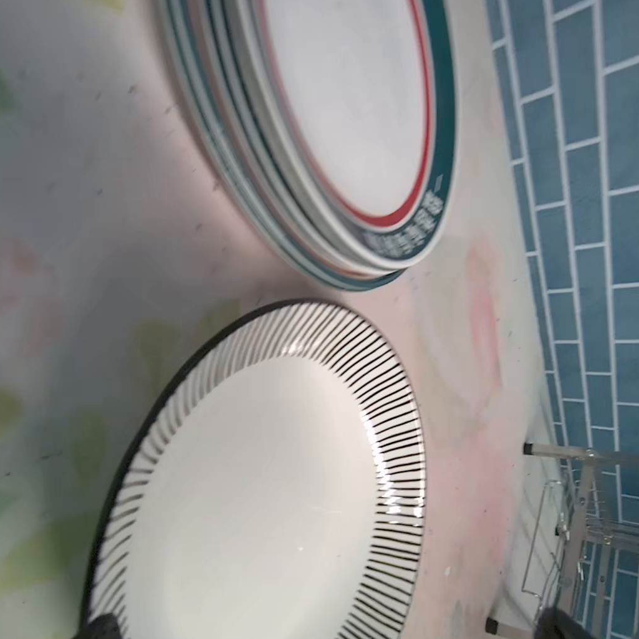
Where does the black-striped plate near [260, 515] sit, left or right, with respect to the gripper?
I'm going with left.

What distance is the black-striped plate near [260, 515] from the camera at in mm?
207 mm.

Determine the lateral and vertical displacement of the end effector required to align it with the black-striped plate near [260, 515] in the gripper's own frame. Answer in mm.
You'd move 33 mm left and 61 mm down.

